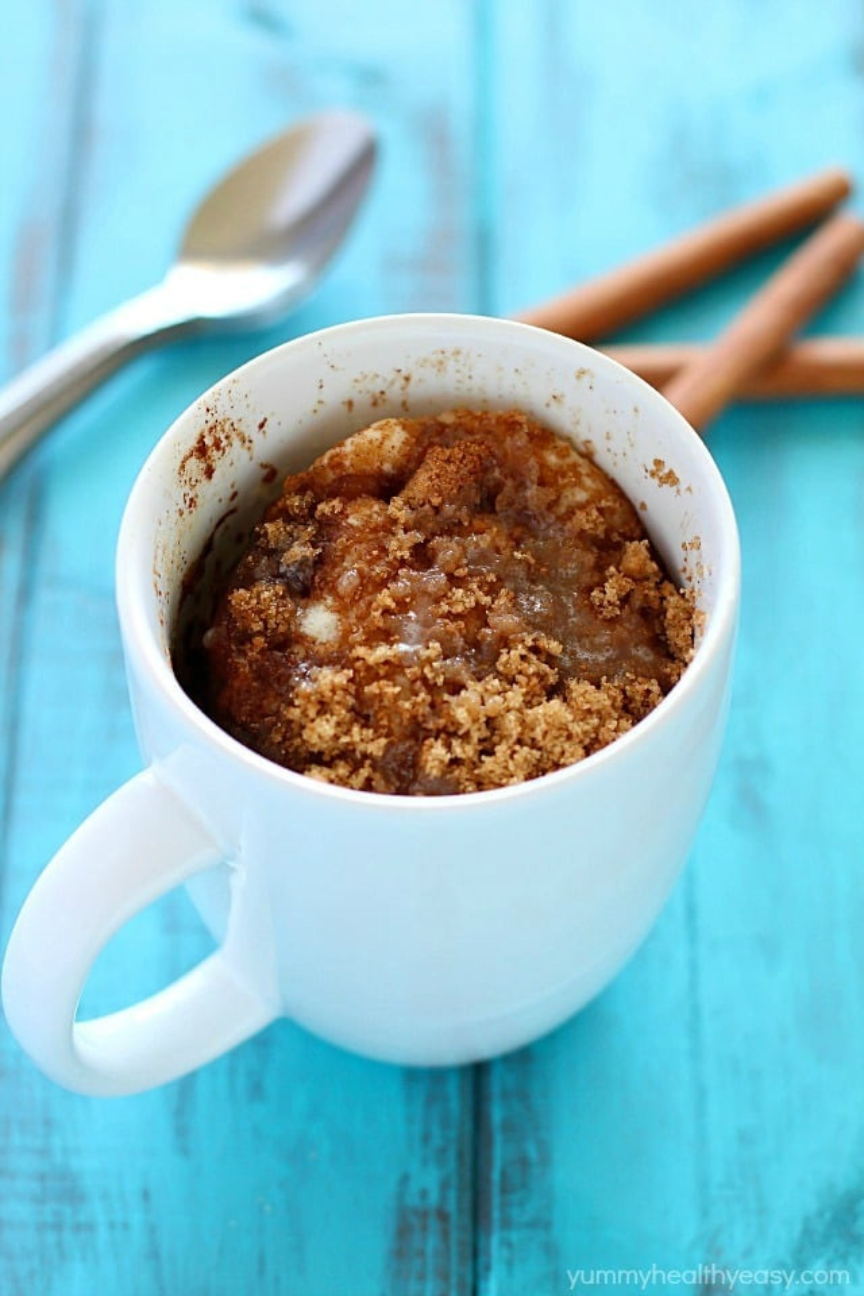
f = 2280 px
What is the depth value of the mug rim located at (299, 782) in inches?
11.0
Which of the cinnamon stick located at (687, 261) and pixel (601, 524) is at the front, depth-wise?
pixel (601, 524)
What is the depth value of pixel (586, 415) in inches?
12.8
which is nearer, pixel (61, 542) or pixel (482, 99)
pixel (61, 542)
